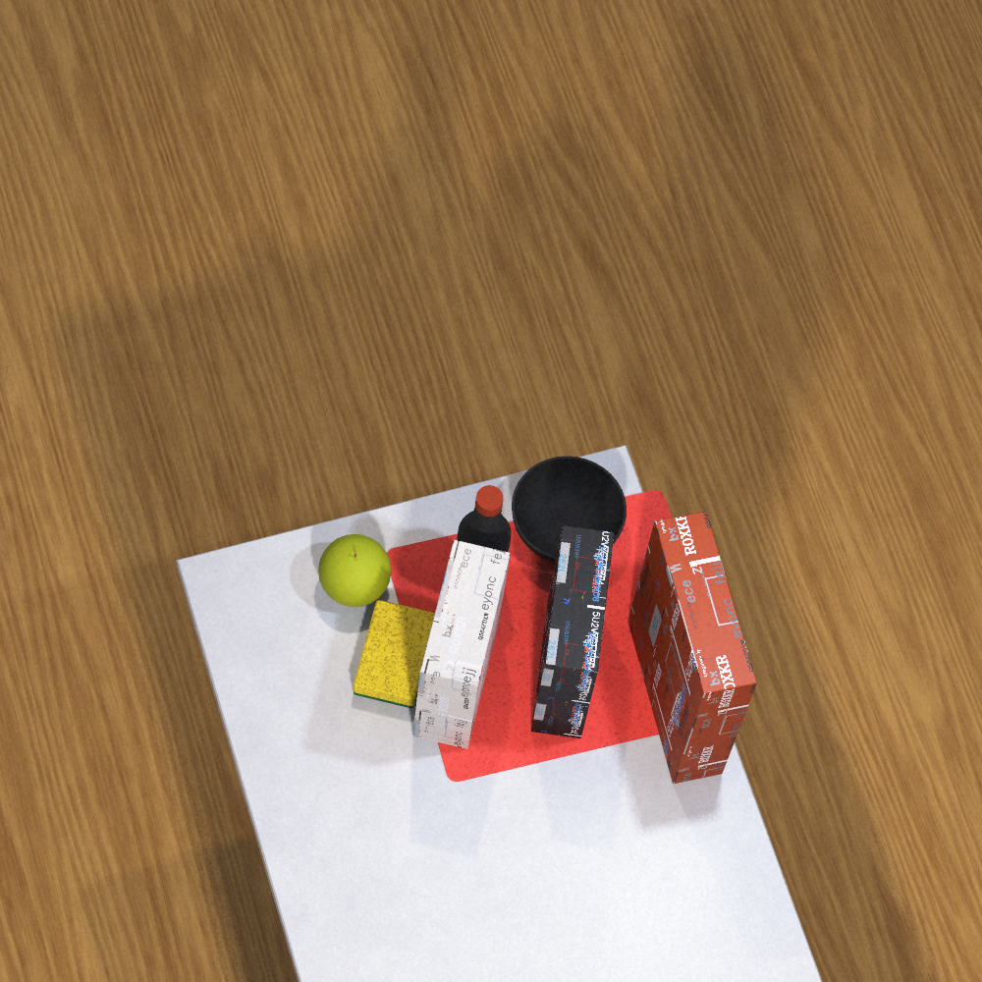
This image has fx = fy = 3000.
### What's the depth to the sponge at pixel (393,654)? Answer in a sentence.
Seen from the camera, the sponge at pixel (393,654) lies at a depth of 3.41 m.

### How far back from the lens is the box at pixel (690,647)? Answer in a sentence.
The z-distance from the camera to the box at pixel (690,647) is 3.16 m.

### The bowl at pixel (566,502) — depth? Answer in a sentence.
Along the camera's viewing axis, the bowl at pixel (566,502) is 3.53 m out.

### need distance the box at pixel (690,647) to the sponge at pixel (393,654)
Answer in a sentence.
The box at pixel (690,647) and the sponge at pixel (393,654) are 0.40 m apart.

